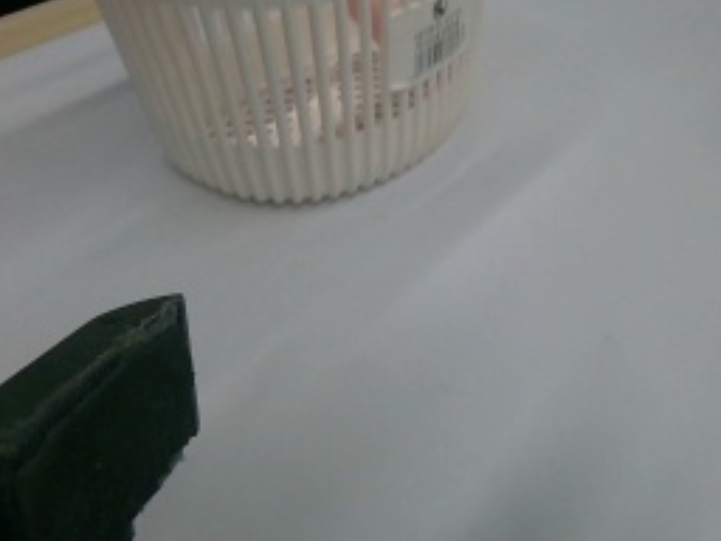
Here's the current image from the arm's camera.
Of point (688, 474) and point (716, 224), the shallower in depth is point (688, 474).
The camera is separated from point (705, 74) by 31.2 centimeters.
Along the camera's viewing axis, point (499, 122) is 28.9 centimeters out.
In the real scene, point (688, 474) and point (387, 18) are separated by 16.9 centimeters, point to point.
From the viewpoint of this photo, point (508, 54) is 33.3 centimeters away.
